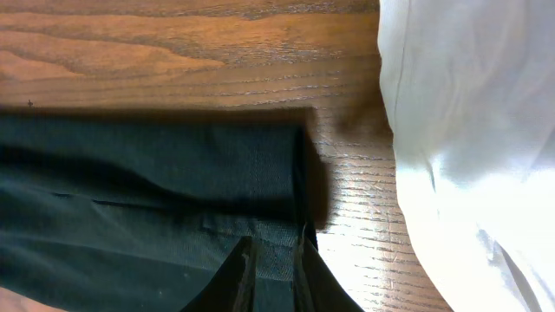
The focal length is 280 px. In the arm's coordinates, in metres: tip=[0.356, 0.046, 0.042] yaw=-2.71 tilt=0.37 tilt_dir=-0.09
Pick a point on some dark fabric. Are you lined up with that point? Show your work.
Dark fabric: pixel (133, 198)
Spot straight below the gripper: (306, 202)
Error right in the image ≈ -0.107 m
Error up in the image ≈ -0.011 m
Image right, in the arm's axes = (cos(yaw), sin(yaw)) = (cos(-2.71), sin(-2.71)) = (-0.908, -0.418)
Image up, in the arm's axes = (-sin(yaw), cos(yaw)) = (0.418, -0.908)
Move = error right × image right + error up × image up = -0.107 × (-0.908, -0.418) + (-0.011) × (0.418, -0.908) = (0.093, 0.055) m
New position = tip + move = (0.356, 0.046) + (0.093, 0.055) = (0.449, 0.101) m
Length of the move = √(0.093² + 0.055²) = 0.108 m
Lined up (within 0.02 m)? 0.108 ≥ 0.02, so no
